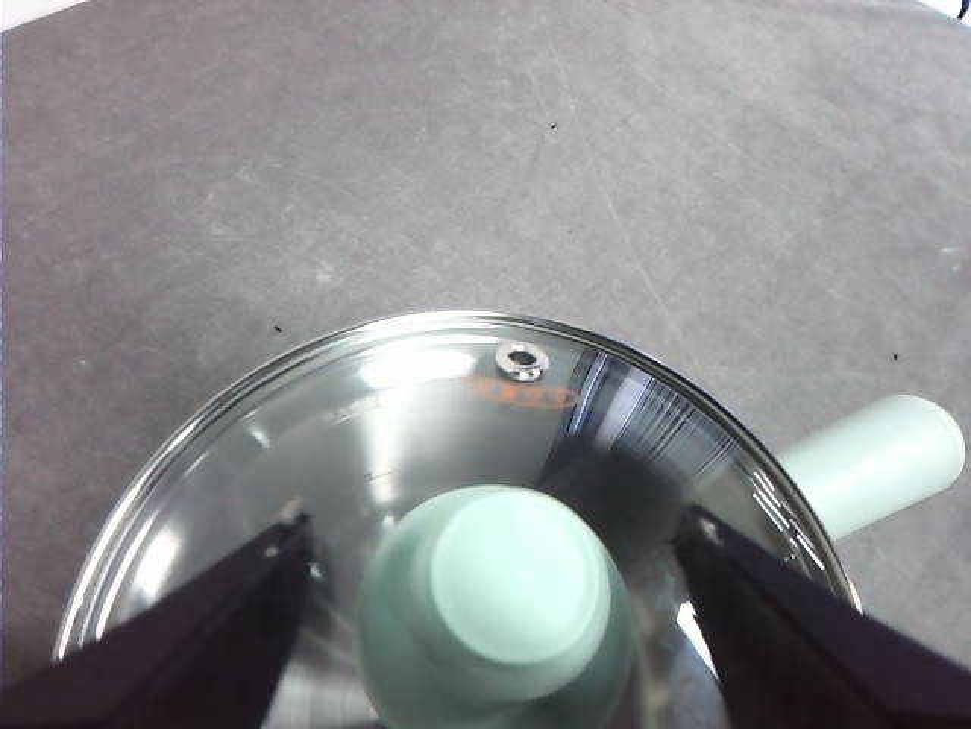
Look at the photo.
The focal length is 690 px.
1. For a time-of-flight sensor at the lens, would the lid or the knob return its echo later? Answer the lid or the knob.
The lid.
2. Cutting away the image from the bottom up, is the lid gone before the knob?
No.
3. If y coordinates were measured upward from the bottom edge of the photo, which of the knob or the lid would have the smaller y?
The knob.
